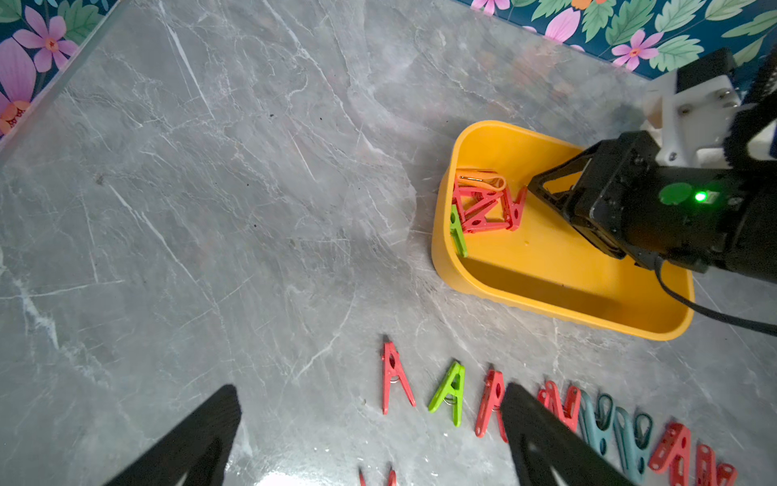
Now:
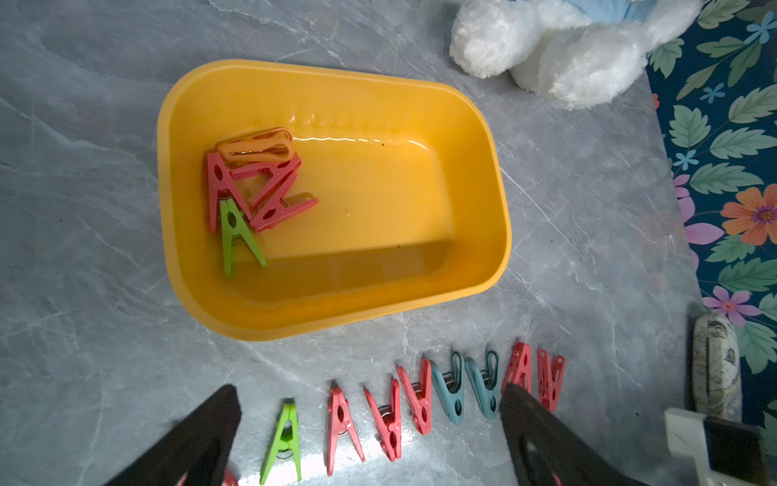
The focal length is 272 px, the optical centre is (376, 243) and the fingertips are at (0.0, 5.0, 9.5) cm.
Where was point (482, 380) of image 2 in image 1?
[632, 435]
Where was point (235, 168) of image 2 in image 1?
[459, 186]
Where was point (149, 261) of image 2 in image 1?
[395, 227]
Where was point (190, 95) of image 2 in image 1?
[467, 134]
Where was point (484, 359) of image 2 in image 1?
[633, 420]
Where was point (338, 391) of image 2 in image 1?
[499, 374]
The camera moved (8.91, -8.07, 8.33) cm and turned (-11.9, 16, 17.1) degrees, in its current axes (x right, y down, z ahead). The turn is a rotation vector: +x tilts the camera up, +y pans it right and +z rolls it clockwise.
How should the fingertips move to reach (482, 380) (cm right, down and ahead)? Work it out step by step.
Same point in image 1: (632, 435)
Lens distortion: small
Without the rotation = (632, 435) rotated by (11.9, -16, -17.1) degrees = (528, 284)
Disparity in y = 284 − 380 = -96 px
Pixels from centre = 284 − 243 = 41 px
Depth = (focal length × move down − pixels from centre × move ahead) / disparity = (272 × (-8.07) − 41 × 8.33) / (-96) = (-2195.04 − 341.53) / (-96) = -2536.57 / (-96) = 26.4 cm
Right of the camera ≈ 10.4 cm
Down from the camera ≈ 12.4 cm
From the fingertips = (right, down, depth) − fingertips = (10.4, 12.4, 26.4) − (0.0, 5.0, 9.5) = (10.4, 7.4, 16.9) cm
Between the fingers? no
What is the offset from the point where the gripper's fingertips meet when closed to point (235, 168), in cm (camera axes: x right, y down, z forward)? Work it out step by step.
Same point in image 1: (459, 186)
Lens distortion: small
Without the rotation = (459, 186) rotated by (11.9, -16, -17.1) degrees = (355, 115)
Disparity in x = 355 − 235 = 120 px
Pixels from centre = 355 − 376 = -21 px
Depth = (focal length × move right − pixels from centre × move ahead) / disparity = (272 × 8.91 − (-21) × 8.33) / 120 = (2423.52 − (-174.93)) / 120 = 2598.45 / 120 = 21.7 cm
Right of the camera ≈ -11.2 cm
Down from the camera ≈ -5.7 cm
From the fingertips = (right, down, depth) − fingertips = (-11.2, -5.7, 21.7) − (0.0, 5.0, 9.5) = (-11.2, -10.7, 12.2) cm
Between the fingers? no
